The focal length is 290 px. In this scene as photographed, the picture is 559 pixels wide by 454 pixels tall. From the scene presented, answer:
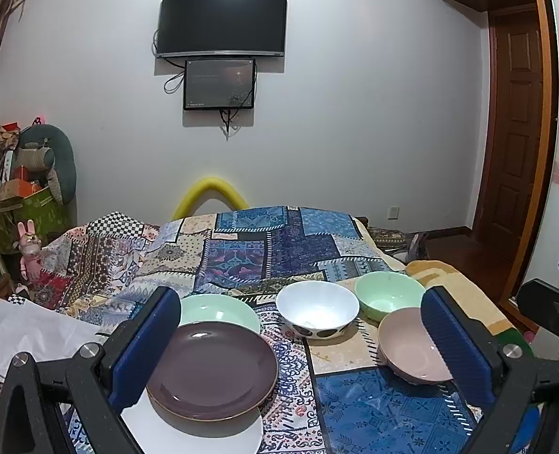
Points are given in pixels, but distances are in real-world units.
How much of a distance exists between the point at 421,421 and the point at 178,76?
1.762 m

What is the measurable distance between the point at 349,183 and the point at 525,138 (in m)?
1.382

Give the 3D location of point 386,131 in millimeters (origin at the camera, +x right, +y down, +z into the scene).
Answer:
(717, -638, 1776)

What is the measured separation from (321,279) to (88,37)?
1.864m

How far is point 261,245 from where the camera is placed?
93.5 cm

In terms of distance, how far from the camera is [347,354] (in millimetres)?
417

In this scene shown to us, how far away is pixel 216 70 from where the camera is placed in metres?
1.386

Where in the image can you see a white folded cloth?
[28, 336]

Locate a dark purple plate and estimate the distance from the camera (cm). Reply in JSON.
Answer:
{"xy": [212, 369], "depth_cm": 38.6}

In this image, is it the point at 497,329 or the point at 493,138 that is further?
the point at 493,138

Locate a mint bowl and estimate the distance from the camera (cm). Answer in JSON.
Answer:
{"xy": [389, 293], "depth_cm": 56.6}

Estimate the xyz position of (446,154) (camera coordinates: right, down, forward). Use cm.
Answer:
(129.1, -55.3, 193.2)

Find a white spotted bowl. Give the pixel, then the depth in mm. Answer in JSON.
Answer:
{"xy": [318, 310], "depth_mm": 530}

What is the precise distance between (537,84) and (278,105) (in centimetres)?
183.7

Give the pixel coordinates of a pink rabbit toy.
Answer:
(30,251)

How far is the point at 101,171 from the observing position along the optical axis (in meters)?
1.517

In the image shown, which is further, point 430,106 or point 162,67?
point 430,106

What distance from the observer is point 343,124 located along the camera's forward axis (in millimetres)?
1706

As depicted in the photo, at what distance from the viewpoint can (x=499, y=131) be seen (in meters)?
1.684

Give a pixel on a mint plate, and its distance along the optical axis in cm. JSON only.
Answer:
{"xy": [221, 312], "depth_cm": 53.7}

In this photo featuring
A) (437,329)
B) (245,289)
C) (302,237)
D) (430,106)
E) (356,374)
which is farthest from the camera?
(430,106)

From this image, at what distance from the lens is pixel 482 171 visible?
1.952 meters

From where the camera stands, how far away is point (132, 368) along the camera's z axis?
0.074 m
